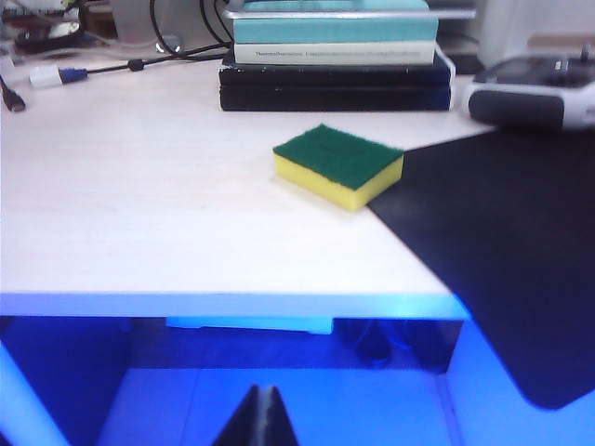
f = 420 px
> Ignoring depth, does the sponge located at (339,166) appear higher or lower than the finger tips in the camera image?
In the camera image, the sponge located at (339,166) appears higher than the finger tips.
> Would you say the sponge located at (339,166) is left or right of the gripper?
To bring the tool in line with the sponge located at (339,166), nudge it right.
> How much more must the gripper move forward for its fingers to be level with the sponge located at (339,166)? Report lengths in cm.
The approach-axis offset between the TCP and the sponge located at (339,166) is 28.2 cm.
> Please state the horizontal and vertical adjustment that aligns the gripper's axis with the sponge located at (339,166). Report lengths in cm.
To line the gripper up with the sponge located at (339,166) in its own frame, it should move 3.6 cm right and 5.5 cm down.
